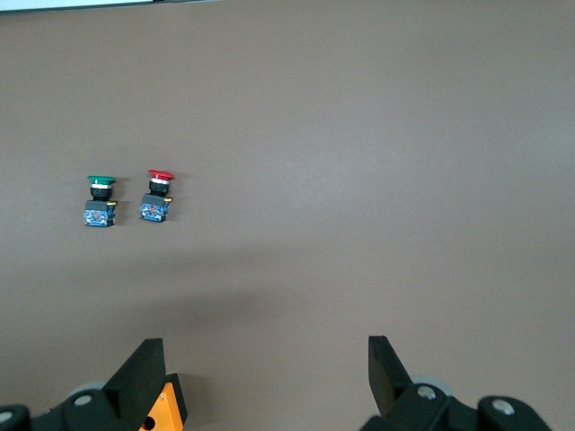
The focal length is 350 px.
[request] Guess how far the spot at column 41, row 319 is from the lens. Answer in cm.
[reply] 55.9 cm
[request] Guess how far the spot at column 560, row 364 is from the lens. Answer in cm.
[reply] 59.2 cm
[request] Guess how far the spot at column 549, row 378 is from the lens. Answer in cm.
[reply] 59.3 cm
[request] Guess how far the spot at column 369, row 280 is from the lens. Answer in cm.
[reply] 57.7 cm
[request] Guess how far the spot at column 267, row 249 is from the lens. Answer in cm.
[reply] 56.9 cm
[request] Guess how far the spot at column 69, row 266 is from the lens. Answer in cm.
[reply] 55.8 cm
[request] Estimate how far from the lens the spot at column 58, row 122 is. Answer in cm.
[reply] 55.1 cm
